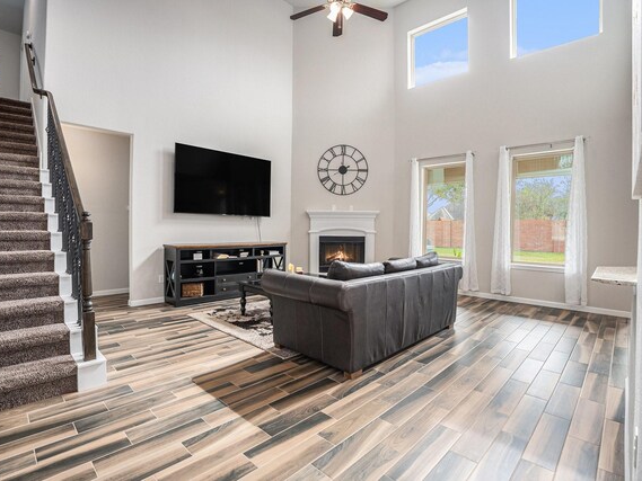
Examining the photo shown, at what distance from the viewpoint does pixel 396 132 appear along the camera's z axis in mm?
6898

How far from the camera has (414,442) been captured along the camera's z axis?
1.97 m

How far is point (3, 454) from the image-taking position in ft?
5.76

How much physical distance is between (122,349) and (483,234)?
17.2ft

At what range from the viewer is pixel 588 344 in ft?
12.0

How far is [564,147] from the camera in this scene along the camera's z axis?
5197mm

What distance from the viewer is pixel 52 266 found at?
9.76 feet

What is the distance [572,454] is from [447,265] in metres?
2.19

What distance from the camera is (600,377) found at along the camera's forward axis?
284cm

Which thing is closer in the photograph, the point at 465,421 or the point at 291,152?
the point at 465,421

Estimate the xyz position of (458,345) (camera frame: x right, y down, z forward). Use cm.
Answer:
(133, 102, 356)

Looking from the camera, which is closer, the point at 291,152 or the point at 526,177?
the point at 526,177

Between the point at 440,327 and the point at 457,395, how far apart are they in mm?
1406

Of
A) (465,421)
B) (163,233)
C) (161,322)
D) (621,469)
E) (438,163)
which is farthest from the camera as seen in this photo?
(438,163)

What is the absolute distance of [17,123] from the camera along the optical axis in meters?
4.75

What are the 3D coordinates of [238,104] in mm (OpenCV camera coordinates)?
(-1414, -2332, 6119)

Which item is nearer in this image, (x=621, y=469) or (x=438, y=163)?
(x=621, y=469)

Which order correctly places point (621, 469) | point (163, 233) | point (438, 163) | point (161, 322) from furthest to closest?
point (438, 163)
point (163, 233)
point (161, 322)
point (621, 469)

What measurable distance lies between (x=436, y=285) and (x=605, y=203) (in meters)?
3.03

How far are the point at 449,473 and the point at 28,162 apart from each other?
5003mm

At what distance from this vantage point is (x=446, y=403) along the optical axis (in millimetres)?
2397

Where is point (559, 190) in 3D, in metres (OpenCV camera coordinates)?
(3.46, -0.72, 5.39)

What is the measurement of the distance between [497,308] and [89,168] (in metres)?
6.46
